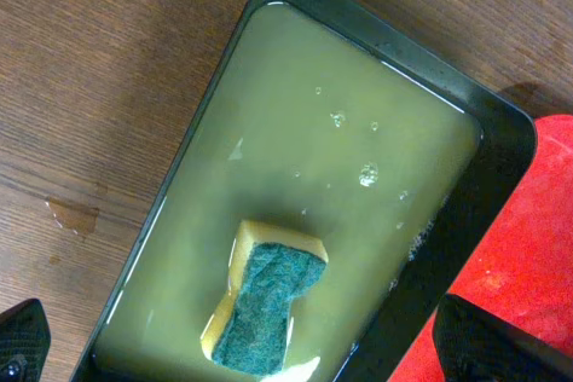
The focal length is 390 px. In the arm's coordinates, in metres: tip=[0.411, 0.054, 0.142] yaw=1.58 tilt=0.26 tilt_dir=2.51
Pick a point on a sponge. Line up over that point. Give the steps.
Sponge: pixel (279, 258)
Going straight down, the gripper lands at: (204, 174)
Offset right in the picture: about 0.043 m
Offset up in the picture: about -0.045 m
Picture right, in the arm's axes = (cos(yaw), sin(yaw)) = (cos(1.58), sin(1.58)) = (-0.009, 1.000)
Picture up, in the arm's axes = (-sin(yaw), cos(yaw)) = (-1.000, -0.009)
Move = offset right * picture right + offset up * picture up = 0.043 * (-0.009, 1.000) + (-0.045) * (-1.000, -0.009) = (0.045, 0.043) m
New position = tip + move = (0.411, 0.054) + (0.045, 0.043) = (0.456, 0.097) m
Length of the move = sqrt(0.045^2 + 0.043^2) = 0.062 m
Lined up before moving (within 0.02 m)? 0.062 >= 0.02, so no
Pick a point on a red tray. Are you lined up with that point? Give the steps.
Red tray: pixel (545, 275)
Going straight down, the gripper lands at: (204, 174)
Offset right in the picture: about 0.266 m
Offset up in the picture: about -0.089 m
Picture right, in the arm's axes = (cos(yaw), sin(yaw)) = (cos(1.58), sin(1.58)) = (-0.009, 1.000)
Picture up, in the arm's axes = (-sin(yaw), cos(yaw)) = (-1.000, -0.009)
Move = offset right * picture right + offset up * picture up = 0.266 * (-0.009, 1.000) + (-0.089) * (-1.000, -0.009) = (0.087, 0.267) m
New position = tip + move = (0.411, 0.054) + (0.087, 0.267) = (0.498, 0.321) m
Length of the move = sqrt(0.087^2 + 0.267^2) = 0.281 m
Lined up (within 0.02 m)? 0.281 >= 0.02, so no
